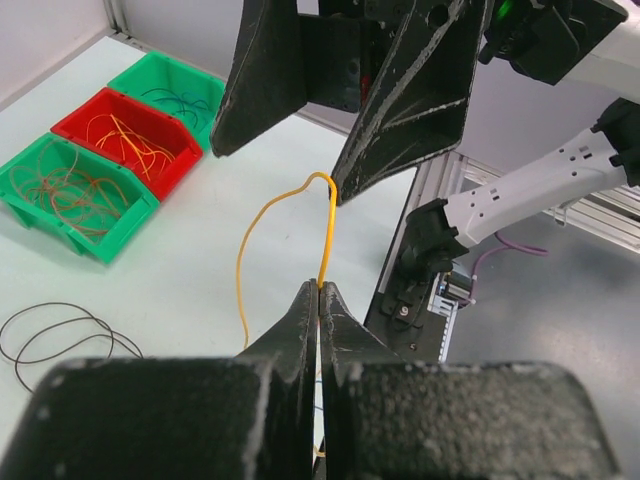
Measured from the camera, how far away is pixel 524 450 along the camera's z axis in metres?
0.03

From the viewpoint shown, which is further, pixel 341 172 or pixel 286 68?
pixel 286 68

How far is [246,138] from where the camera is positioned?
0.22 metres

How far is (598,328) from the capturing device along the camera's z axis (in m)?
0.67

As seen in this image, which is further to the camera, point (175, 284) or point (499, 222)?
point (175, 284)

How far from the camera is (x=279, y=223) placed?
2.159ft

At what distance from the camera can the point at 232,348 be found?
1.772 ft

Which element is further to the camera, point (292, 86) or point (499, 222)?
point (499, 222)

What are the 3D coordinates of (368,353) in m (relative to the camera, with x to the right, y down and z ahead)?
(0.009, 0.023, 0.080)

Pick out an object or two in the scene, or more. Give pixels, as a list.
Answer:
- thin orange cable [330,216]

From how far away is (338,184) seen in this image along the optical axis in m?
0.17

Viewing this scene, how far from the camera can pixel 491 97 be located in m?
0.70

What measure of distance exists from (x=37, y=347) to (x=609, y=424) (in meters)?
0.81

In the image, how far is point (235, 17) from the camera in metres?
0.76

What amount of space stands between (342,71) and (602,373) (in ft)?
2.20

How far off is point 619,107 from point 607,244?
0.46m

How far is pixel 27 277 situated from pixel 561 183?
0.70m

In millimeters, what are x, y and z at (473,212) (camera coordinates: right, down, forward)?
(193, -40, 502)
